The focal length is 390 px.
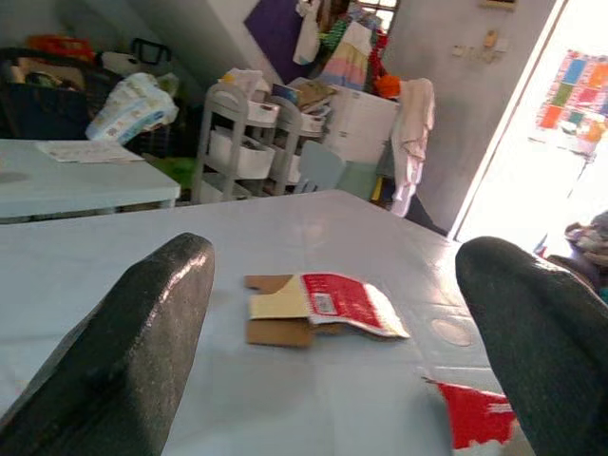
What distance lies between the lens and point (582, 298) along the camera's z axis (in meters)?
0.068

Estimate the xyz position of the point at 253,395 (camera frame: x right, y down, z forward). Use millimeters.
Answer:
(-34, 117, 263)

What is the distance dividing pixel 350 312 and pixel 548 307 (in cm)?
30.5

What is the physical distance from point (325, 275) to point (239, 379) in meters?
0.169

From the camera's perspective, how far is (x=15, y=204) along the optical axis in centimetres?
95.9

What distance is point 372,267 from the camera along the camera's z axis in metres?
0.527

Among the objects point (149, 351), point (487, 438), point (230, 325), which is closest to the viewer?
point (149, 351)

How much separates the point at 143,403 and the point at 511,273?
74 mm

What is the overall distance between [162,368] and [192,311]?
1.6 cm

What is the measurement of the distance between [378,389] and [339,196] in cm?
56.9

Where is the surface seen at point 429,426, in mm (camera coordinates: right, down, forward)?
(92, 148, 280)

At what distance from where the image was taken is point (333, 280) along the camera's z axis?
1.344ft

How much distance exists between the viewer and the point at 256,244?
0.492 meters

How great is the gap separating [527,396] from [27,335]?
0.297 m

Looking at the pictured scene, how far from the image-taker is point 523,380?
0.075m

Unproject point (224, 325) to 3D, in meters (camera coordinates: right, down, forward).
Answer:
(-0.067, 0.086, 0.324)

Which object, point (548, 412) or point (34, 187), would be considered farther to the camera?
point (34, 187)

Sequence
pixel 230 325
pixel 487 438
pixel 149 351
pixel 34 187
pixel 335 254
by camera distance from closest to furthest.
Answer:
pixel 149 351
pixel 487 438
pixel 230 325
pixel 335 254
pixel 34 187

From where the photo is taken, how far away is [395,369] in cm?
33.4

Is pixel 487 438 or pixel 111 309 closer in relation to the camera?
pixel 111 309

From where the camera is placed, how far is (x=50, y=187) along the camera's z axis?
1.075 meters

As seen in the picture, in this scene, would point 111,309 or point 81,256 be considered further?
point 81,256

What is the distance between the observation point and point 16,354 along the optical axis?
24.2cm
